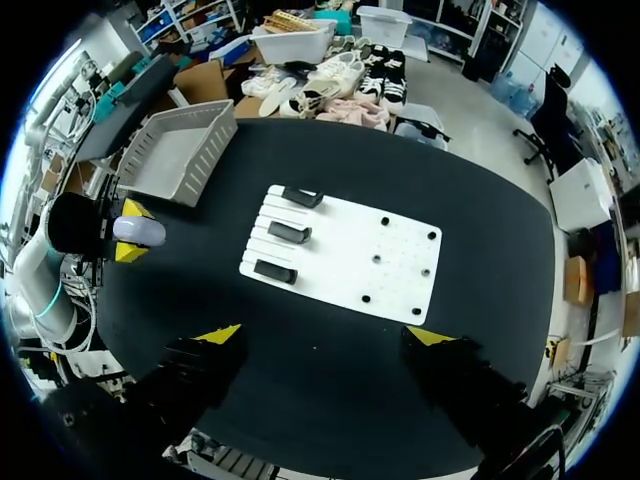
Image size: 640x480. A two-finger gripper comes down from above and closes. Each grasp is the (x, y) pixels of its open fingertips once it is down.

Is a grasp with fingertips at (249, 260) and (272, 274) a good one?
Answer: No

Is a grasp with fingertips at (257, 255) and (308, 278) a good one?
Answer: Yes

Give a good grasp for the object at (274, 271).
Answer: [[274, 286], [283, 259]]

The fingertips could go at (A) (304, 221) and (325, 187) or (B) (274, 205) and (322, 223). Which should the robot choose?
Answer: A

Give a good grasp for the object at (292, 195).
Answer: [[299, 212], [308, 190]]

